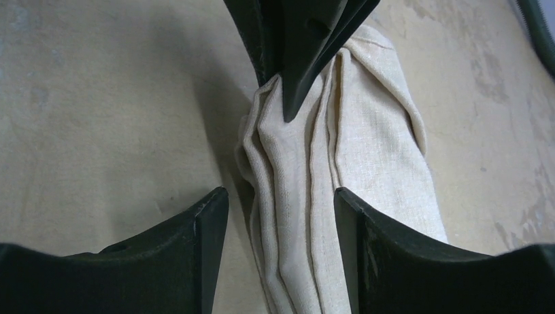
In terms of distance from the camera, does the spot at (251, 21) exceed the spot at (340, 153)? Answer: No.
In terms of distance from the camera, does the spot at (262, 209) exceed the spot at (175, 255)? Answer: Yes.
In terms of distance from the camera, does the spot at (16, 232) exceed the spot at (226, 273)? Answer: No.
